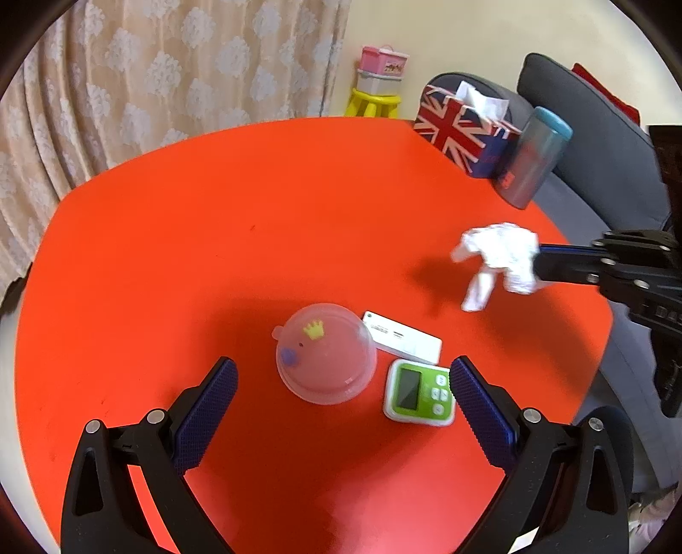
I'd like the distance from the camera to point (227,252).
19.5 cm.
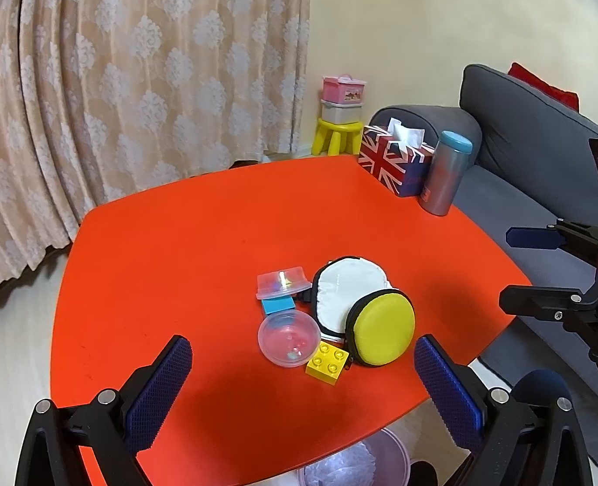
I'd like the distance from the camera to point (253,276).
33.2 cm.
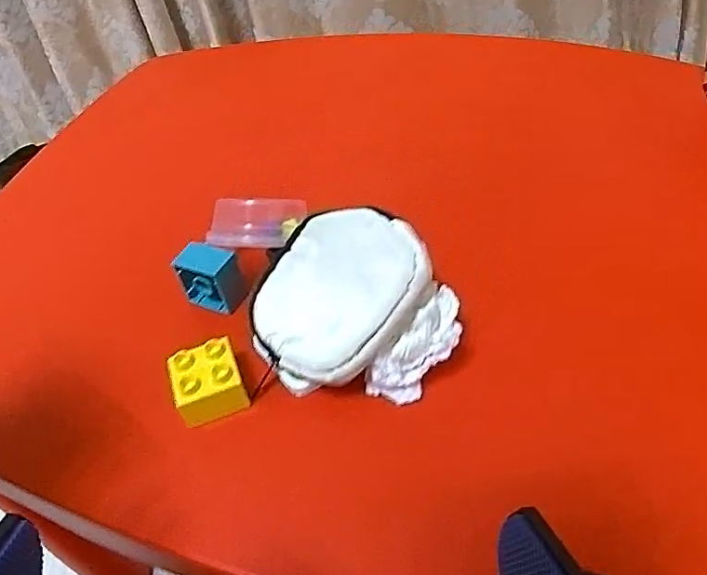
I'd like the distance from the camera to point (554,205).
33.8 cm.
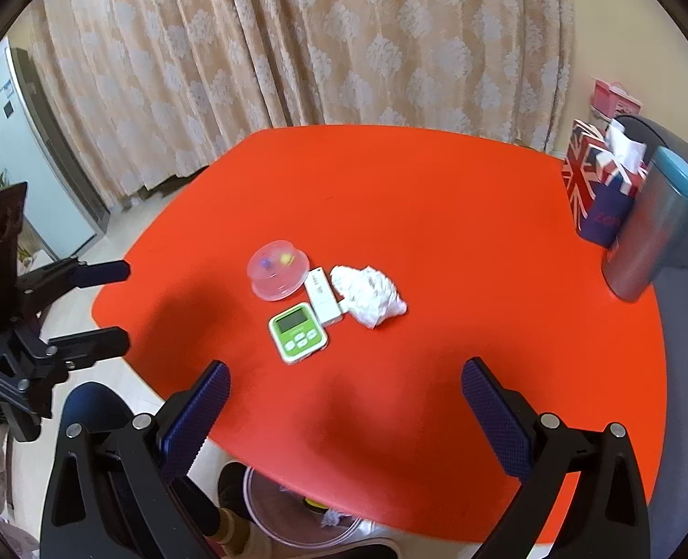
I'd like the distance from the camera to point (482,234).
26.9 cm.
